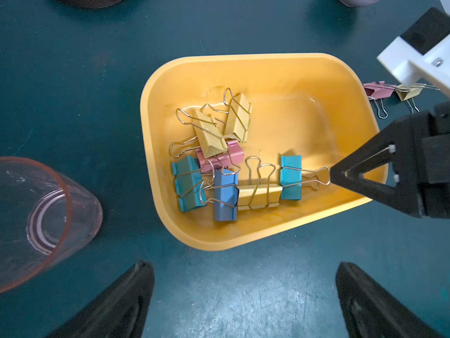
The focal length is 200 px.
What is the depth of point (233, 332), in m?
0.199
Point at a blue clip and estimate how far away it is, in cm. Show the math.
Position in the image: (187, 172)
Edges: (183, 158), (194, 209)
Apparent size = √((194 - 183)² + (209 - 158)²) = 52 px
True size ≈ 5.1 cm
Distance from the camera = focal length · true size / apparent size = 200 · 5.1 / 52 = 19.6 cm
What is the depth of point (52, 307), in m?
0.168
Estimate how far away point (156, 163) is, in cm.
15.9
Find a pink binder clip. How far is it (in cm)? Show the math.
Position in the image: (225, 159)
Edges: (199, 162), (243, 150)
Apparent size = √((243 - 199)² + (162 - 150)²) = 46 px
True size ≈ 4.9 cm
Distance from the camera = focal length · true size / apparent size = 200 · 4.9 / 46 = 21.3 cm
